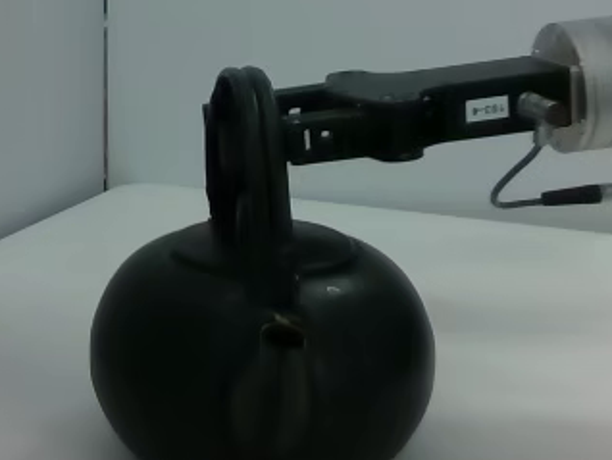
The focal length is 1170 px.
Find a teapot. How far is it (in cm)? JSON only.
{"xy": [264, 364], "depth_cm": 40.2}
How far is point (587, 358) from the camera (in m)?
0.572
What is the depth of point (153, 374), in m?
0.420
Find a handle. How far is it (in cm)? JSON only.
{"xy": [243, 154], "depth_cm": 41.7}
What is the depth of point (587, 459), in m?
0.468
